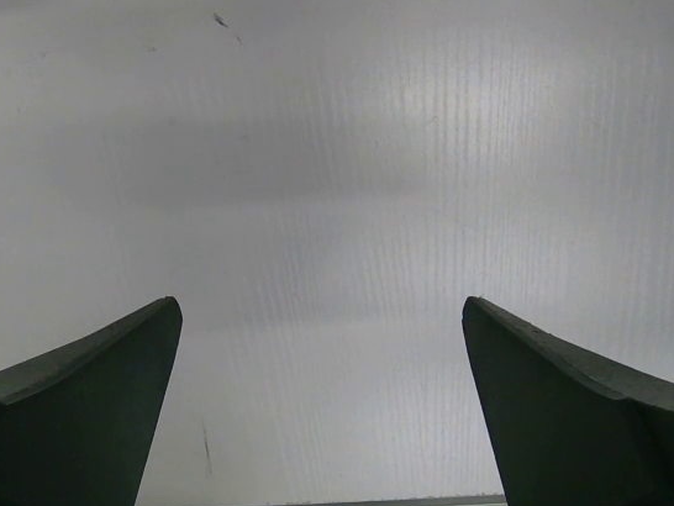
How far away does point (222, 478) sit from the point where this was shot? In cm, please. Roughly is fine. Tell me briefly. Roughly 29 centimeters.
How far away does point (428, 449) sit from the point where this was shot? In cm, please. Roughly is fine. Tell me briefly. Roughly 28 centimeters.
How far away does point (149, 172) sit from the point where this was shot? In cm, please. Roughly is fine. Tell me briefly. Roughly 23 centimeters.
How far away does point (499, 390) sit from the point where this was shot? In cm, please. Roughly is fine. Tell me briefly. Roughly 12 centimeters.
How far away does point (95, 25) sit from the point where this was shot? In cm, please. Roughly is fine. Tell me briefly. Roughly 21 centimeters.
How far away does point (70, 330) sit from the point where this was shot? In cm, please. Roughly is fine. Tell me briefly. Roughly 26 centimeters.
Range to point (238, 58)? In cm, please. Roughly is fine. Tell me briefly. Point (238, 58) sits about 21 centimeters away.
